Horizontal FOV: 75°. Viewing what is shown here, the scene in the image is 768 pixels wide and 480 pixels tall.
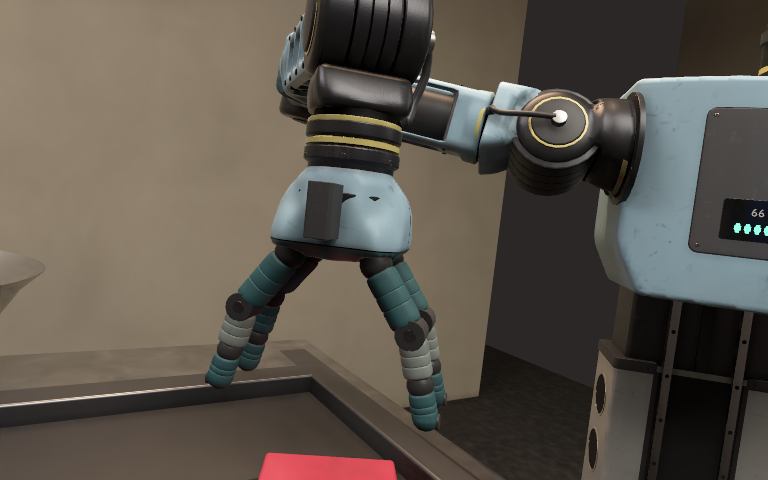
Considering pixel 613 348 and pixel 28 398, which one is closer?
pixel 28 398

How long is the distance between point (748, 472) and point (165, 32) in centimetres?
210.6

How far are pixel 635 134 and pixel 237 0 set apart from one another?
1.939 m

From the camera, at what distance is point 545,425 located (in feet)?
8.845

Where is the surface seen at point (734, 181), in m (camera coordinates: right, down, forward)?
(0.336, -0.056, 0.476)

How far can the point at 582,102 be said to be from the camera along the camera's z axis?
1.699ft

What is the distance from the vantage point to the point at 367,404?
476mm

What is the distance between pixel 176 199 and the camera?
1974 millimetres

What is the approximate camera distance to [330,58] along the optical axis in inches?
11.16

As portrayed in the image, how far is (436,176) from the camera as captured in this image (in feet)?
8.708

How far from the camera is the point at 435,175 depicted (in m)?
2.650

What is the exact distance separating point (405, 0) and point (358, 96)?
0.061m

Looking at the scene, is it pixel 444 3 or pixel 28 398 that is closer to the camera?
pixel 28 398

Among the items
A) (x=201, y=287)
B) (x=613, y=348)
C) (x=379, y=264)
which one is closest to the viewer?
(x=379, y=264)

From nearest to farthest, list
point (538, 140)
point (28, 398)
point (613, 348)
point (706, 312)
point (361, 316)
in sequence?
point (28, 398) → point (538, 140) → point (706, 312) → point (613, 348) → point (361, 316)

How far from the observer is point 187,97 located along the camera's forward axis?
6.410ft

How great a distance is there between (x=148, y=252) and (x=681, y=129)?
1.897 m

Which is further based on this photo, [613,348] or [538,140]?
[613,348]

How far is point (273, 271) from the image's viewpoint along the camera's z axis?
0.296 metres

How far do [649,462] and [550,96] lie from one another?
1.660ft

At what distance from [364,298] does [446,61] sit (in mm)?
1308

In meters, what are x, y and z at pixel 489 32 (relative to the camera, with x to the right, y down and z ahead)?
(0.582, -1.145, 2.739)

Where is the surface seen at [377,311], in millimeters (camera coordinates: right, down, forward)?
(-33, 367, 2549)
